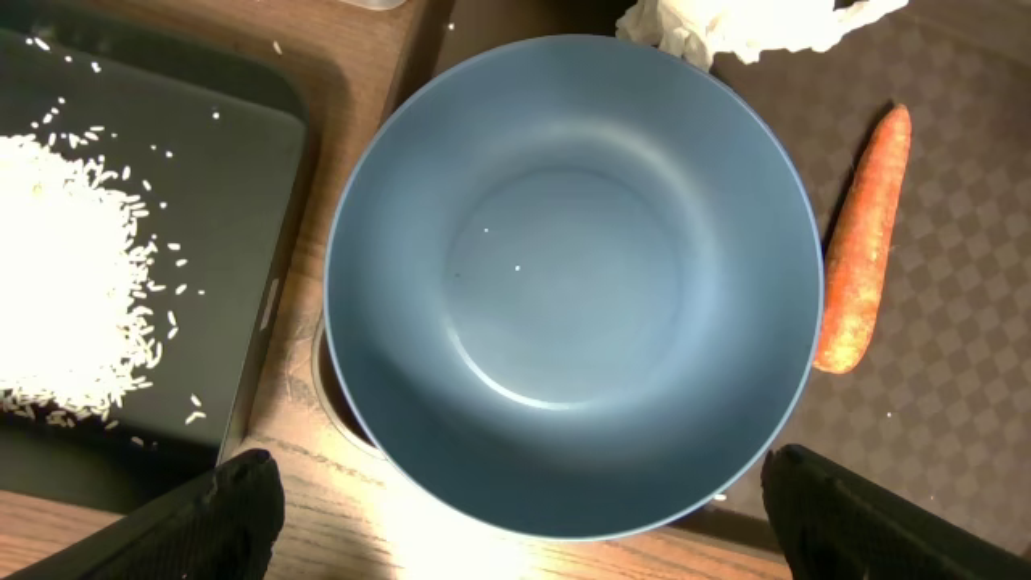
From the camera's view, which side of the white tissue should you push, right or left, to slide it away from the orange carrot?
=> Right
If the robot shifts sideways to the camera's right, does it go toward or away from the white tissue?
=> Toward
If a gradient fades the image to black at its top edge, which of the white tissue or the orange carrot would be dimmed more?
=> The white tissue
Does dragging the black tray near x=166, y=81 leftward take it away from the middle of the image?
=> Yes
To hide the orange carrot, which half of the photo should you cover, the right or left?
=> Right
